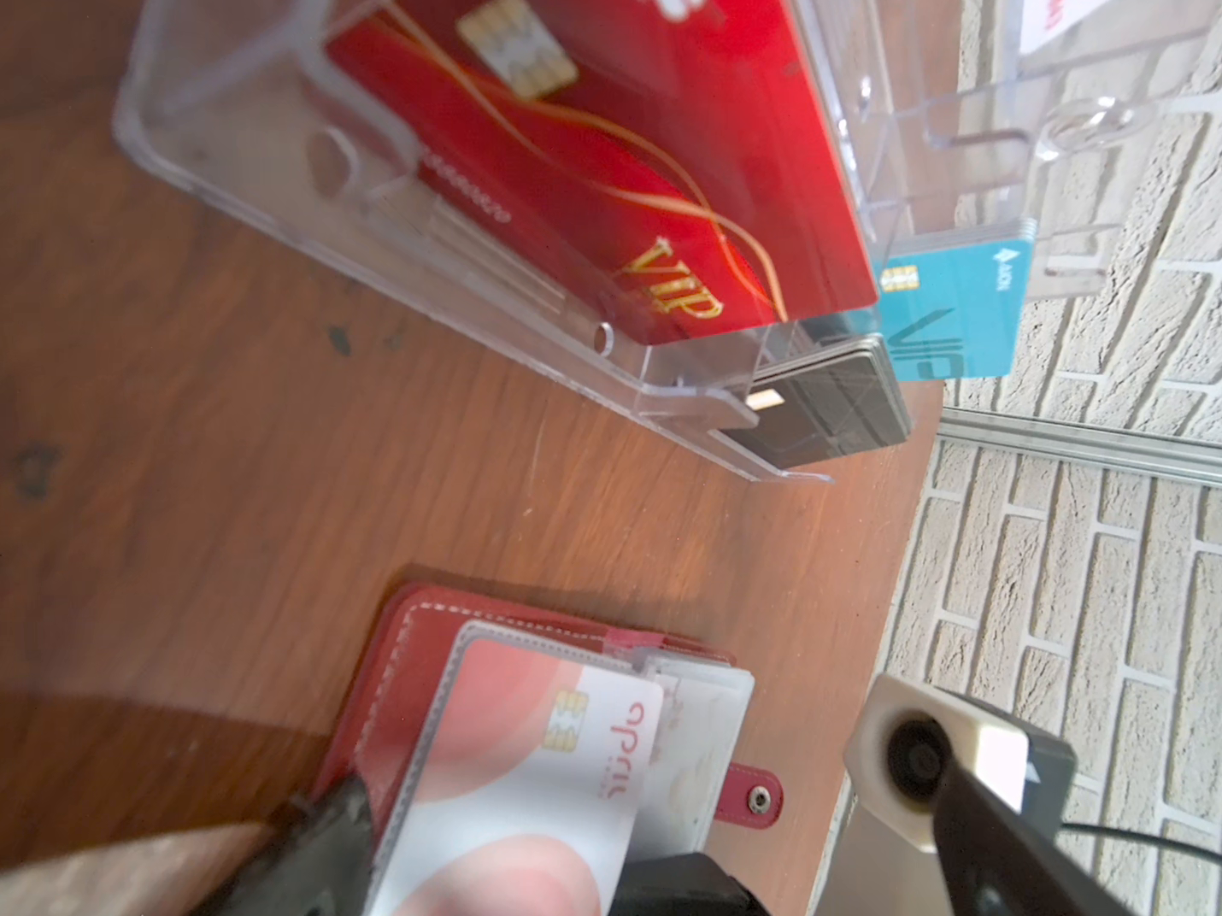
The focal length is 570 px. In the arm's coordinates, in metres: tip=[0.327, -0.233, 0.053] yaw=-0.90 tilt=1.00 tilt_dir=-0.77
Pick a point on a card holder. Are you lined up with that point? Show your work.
Card holder: at (399, 666)
Going straight down, the gripper lands at: (519, 731)
Error right in the picture ≈ -0.015 m
Error up in the picture ≈ 0.018 m
Picture right, in the arm's axes = (cos(yaw), sin(yaw)) = (cos(-0.90), sin(-0.90)) = (0.622, -0.783)
Picture up, in the arm's axes = (-sin(yaw), cos(yaw)) = (0.783, 0.622)
Move = error right × picture right + error up × picture up = -0.015 × (0.622, -0.783) + 0.018 × (0.783, 0.622) = (0.005, 0.023) m
Target = tip + move = (0.327, -0.233) + (0.005, 0.023) = (0.332, -0.210) m
Distance to move = √(0.005² + 0.023²) = 0.024 m
Lined up (within 0.02 m)? 0.024 ≥ 0.02, so no
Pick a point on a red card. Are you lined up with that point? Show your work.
Red card: at (632, 161)
Going straight down, the gripper lands at: (519, 731)
Error right in the picture ≈ 0.010 m
Error up in the picture ≈ 0.090 m
Picture right, in the arm's axes = (cos(yaw), sin(yaw)) = (cos(-0.90), sin(-0.90)) = (0.622, -0.783)
Picture up, in the arm's axes = (-sin(yaw), cos(yaw)) = (0.783, 0.622)
Move = error right × picture right + error up × picture up = 0.010 × (0.622, -0.783) + 0.090 × (0.783, 0.622) = (0.077, 0.048) m
Target = tip + move = (0.327, -0.233) + (0.077, 0.048) = (0.404, -0.185) m
Distance to move = √(0.077² + 0.048²) = 0.091 m
Lined up (within 0.02 m)? 0.091 ≥ 0.02, so no
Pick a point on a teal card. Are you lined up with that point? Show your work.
Teal card: at (960, 313)
Going straight down, the gripper lands at: (519, 731)
Error right in the picture ≈ 0.114 m
Error up in the picture ≈ 0.064 m
Picture right, in the arm's axes = (cos(yaw), sin(yaw)) = (cos(-0.90), sin(-0.90)) = (0.622, -0.783)
Picture up, in the arm's axes = (-sin(yaw), cos(yaw)) = (0.783, 0.622)
Move = error right × picture right + error up × picture up = 0.114 × (0.622, -0.783) + 0.064 × (0.783, 0.622) = (0.121, -0.049) m
Target = tip + move = (0.327, -0.233) + (0.121, -0.049) = (0.448, -0.282) m
Distance to move = √(0.121² + (-0.049)²) = 0.131 m
Lined up (within 0.02 m)? 0.131 ≥ 0.02, so no
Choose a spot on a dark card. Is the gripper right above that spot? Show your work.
Dark card: at (837, 401)
Going straight down, the gripper lands at: (519, 731)
Error right in the picture ≈ 0.090 m
Error up in the picture ≈ 0.044 m
Picture right, in the arm's axes = (cos(yaw), sin(yaw)) = (cos(-0.90), sin(-0.90)) = (0.622, -0.783)
Picture up, in the arm's axes = (-sin(yaw), cos(yaw)) = (0.783, 0.622)
Move = error right × picture right + error up × picture up = 0.090 × (0.622, -0.783) + 0.044 × (0.783, 0.622) = (0.090, -0.043) m
Target = tip + move = (0.327, -0.233) + (0.090, -0.043) = (0.417, -0.276) m
Distance to move = √(0.090² + (-0.043)²) = 0.100 m
Lined up (within 0.02 m)? 0.100 ≥ 0.02, so no
